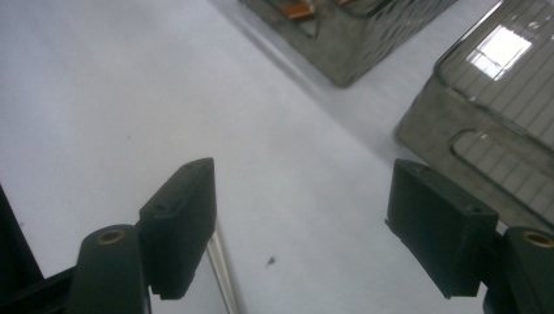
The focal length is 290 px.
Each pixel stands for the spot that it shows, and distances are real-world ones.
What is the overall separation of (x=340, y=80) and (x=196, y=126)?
0.404ft

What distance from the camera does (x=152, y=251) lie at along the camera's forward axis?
67 millimetres

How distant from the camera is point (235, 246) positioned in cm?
20.0

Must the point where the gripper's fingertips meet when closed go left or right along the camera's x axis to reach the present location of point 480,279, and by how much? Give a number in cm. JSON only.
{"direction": "right", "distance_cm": 4.1}

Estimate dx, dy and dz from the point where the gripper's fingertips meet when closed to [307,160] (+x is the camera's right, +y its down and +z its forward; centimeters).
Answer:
(1.5, -0.4, 10.7)

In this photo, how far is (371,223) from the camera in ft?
0.66

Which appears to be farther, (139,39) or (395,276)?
(139,39)

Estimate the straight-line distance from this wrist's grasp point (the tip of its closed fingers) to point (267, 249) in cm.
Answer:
10.5

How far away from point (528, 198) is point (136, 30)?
1.145 feet

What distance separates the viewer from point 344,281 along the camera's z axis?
188 mm

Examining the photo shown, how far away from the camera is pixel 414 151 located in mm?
210

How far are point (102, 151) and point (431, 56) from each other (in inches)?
11.40

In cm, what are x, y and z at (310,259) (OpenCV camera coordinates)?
(2.3, 7.0, 19.4)

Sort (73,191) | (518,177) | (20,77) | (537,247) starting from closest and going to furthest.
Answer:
1. (537,247)
2. (518,177)
3. (73,191)
4. (20,77)

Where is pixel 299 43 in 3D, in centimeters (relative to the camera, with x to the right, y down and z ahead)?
(2.0, -9.5, 23.9)

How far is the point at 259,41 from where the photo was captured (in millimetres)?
261

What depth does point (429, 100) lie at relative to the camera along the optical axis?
0.17 meters

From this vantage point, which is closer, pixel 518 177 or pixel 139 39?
pixel 518 177

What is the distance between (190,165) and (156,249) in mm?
32

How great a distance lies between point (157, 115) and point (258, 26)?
0.12 meters

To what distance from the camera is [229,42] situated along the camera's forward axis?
0.863 ft

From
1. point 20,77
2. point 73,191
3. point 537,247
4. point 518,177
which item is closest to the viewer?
point 537,247

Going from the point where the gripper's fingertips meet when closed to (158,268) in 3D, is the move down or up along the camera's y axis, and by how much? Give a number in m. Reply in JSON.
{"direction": "down", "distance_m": 0.020}

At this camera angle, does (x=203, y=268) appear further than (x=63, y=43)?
No

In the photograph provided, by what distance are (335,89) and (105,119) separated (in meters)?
0.20

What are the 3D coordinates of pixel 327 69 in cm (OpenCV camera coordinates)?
(4.1, -7.1, 23.1)

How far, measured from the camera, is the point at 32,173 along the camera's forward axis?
22.9 cm
